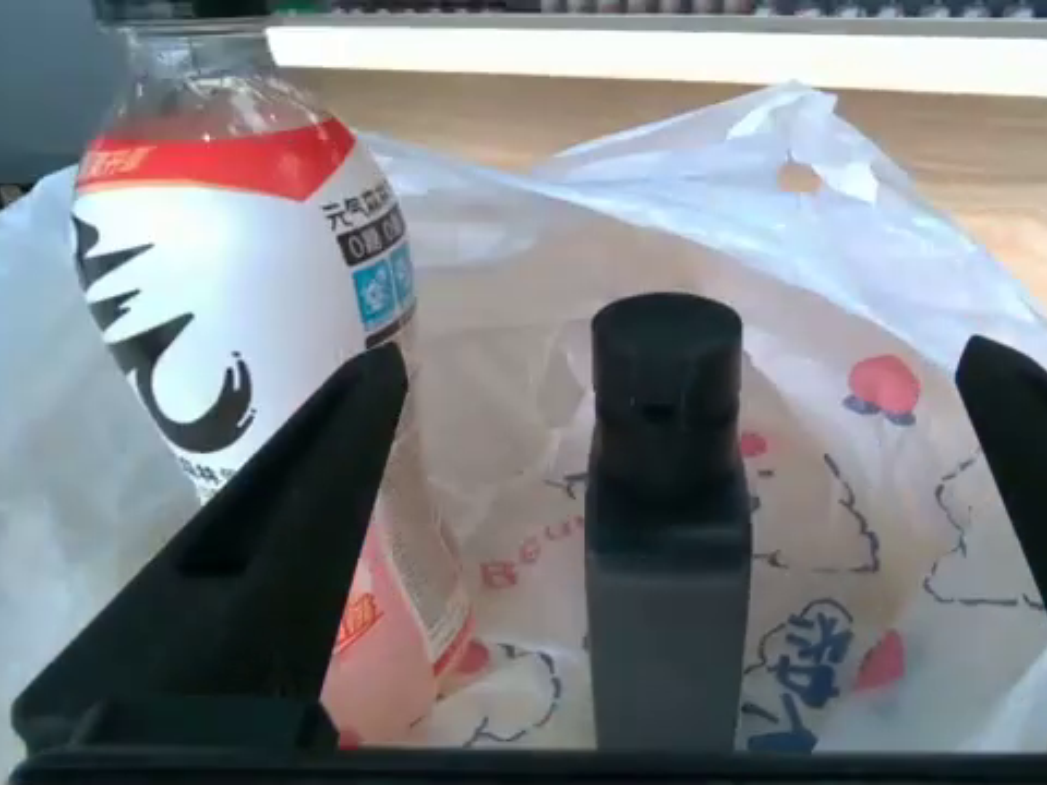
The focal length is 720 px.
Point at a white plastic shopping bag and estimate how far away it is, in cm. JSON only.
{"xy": [897, 284], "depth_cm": 22.6}
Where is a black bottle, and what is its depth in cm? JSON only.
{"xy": [666, 568], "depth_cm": 15.1}
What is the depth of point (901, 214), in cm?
23.3
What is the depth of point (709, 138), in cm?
24.8
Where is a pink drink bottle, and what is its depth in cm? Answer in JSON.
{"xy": [245, 284], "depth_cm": 14.3}
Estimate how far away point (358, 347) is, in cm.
16.0
